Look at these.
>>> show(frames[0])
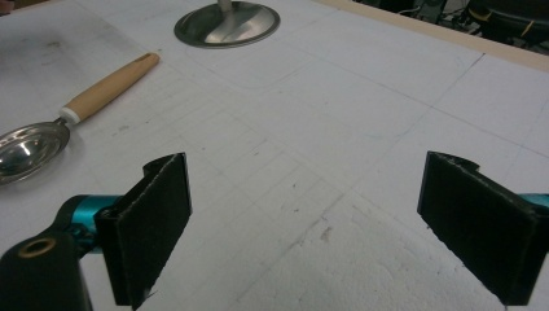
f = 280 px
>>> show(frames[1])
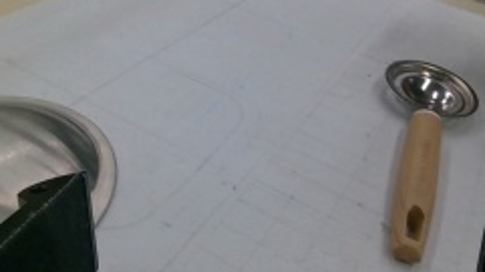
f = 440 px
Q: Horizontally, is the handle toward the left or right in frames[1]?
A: right
